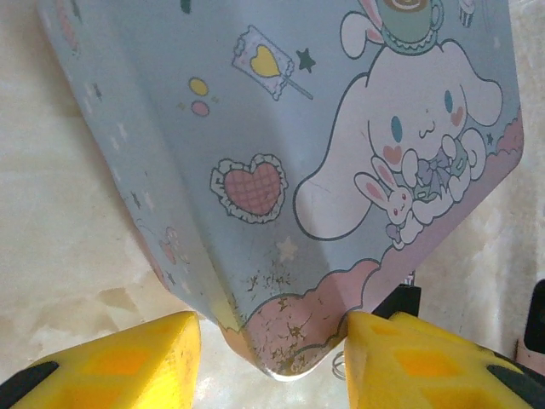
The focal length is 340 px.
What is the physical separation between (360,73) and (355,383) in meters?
0.079

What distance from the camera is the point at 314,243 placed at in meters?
0.083

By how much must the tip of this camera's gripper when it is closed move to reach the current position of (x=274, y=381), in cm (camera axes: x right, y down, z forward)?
(0.3, 5.6, 7.9)

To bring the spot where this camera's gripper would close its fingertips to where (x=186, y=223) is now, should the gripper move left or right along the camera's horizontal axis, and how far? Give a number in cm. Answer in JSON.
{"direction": "left", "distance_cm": 1.9}

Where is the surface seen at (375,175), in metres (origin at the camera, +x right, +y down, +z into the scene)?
(0.031, -0.009, 0.096)

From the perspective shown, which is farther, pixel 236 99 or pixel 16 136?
pixel 16 136

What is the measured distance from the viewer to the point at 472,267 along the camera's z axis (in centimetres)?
29.8

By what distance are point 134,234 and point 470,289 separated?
294mm

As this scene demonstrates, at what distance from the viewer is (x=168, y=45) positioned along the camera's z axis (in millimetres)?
64

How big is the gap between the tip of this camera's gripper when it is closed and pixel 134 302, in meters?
0.065

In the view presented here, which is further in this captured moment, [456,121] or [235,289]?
[456,121]

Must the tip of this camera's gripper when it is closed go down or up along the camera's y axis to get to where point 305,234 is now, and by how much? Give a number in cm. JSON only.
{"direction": "up", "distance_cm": 2.8}

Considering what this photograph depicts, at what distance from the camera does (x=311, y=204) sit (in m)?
0.081

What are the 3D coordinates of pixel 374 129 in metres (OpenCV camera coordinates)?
(0.031, -0.022, 0.096)

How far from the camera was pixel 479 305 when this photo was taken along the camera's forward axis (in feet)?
1.009

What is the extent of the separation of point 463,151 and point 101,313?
148 millimetres

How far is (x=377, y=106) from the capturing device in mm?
96

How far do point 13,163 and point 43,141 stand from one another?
1.1 cm

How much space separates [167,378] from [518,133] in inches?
6.72

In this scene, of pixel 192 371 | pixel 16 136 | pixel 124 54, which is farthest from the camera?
pixel 16 136

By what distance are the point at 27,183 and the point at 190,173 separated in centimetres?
7.7

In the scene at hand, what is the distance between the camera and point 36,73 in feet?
0.365

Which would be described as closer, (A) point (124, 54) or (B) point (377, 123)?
(A) point (124, 54)

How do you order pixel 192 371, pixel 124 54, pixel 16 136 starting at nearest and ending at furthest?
pixel 124 54
pixel 192 371
pixel 16 136

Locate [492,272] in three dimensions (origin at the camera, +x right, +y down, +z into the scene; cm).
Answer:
(22.0, 6.3, 32.4)

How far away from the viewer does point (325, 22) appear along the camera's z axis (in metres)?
0.083

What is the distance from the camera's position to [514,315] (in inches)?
14.15
